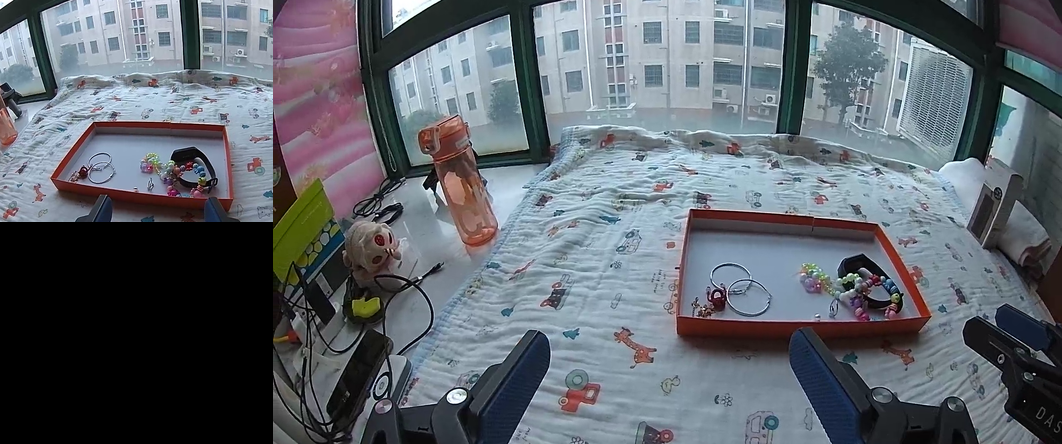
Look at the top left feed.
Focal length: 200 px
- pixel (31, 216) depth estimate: 26.7 centimeters.
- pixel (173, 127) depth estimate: 40.8 centimeters.
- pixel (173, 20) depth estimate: 60.7 centimeters.
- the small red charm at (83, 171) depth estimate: 33.7 centimeters.
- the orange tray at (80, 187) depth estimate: 28.8 centimeters.
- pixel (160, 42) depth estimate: 65.7 centimeters.
